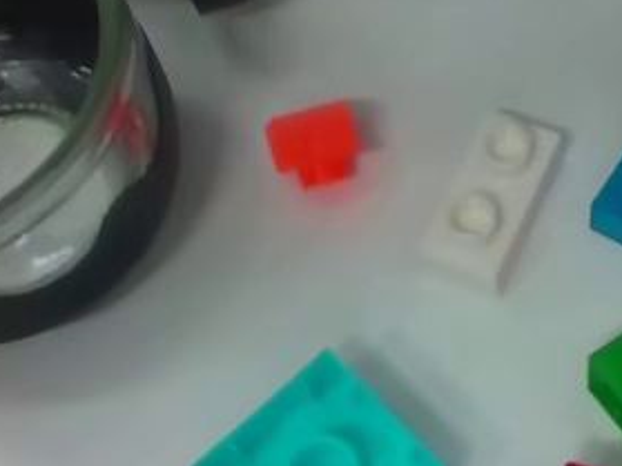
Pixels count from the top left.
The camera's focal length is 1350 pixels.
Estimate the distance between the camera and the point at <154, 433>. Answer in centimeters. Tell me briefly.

Roughly 24.6 cm from the viewpoint.

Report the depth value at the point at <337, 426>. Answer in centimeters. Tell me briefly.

Around 23.0 cm.

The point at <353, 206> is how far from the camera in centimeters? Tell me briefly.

Estimated at 25.7 cm.

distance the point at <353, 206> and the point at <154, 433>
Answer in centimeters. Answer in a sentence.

The distance is about 5.6 cm.

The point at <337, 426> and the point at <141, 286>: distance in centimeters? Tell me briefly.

Around 5.2 cm, point to point.

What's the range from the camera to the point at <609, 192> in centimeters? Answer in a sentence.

That's 23.7 cm.

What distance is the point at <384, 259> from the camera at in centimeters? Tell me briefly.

25.1 cm.

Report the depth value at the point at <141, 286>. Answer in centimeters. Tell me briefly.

Roughly 25.9 cm from the viewpoint.

